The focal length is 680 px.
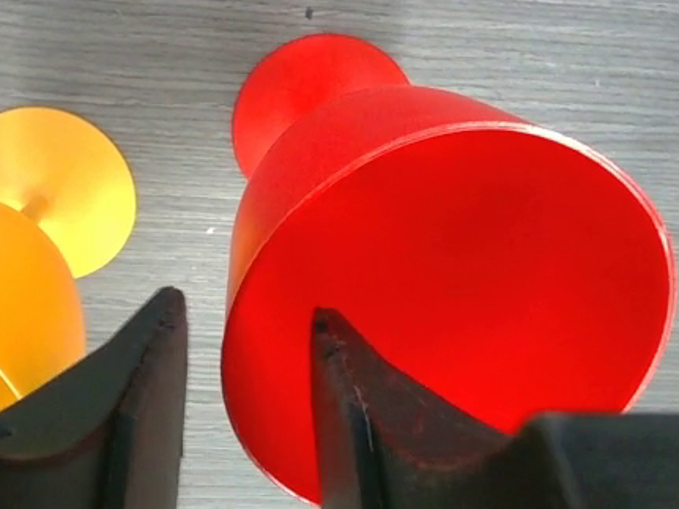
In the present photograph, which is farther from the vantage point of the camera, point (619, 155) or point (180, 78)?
point (619, 155)

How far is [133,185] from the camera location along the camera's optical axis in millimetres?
271

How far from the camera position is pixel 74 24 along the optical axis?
0.245 m

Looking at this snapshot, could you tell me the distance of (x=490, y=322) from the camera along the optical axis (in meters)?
0.167

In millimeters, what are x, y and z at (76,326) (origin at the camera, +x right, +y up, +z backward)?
(-68, -19, -170)

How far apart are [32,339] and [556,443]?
12.5cm

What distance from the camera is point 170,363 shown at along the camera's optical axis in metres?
0.128

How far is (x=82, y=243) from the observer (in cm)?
27.7

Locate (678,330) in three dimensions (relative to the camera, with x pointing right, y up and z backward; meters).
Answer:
(0.159, -0.035, -0.342)

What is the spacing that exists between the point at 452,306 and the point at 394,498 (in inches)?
4.13

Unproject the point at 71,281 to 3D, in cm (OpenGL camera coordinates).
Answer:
(-7.3, -0.7, -18.0)

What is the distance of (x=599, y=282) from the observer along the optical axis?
145mm

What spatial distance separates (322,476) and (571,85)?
0.210m

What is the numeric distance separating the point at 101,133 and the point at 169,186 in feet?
0.114

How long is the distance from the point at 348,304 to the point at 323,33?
0.128 meters

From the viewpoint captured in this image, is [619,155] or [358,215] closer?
[358,215]

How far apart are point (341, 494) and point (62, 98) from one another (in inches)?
8.12

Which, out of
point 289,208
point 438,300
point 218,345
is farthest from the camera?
point 218,345

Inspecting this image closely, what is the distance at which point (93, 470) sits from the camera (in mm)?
69

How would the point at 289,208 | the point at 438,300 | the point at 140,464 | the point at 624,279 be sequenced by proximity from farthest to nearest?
1. the point at 438,300
2. the point at 624,279
3. the point at 289,208
4. the point at 140,464

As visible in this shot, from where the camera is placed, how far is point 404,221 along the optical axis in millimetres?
179

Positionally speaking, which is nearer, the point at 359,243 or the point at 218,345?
the point at 359,243

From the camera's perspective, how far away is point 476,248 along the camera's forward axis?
16.9cm
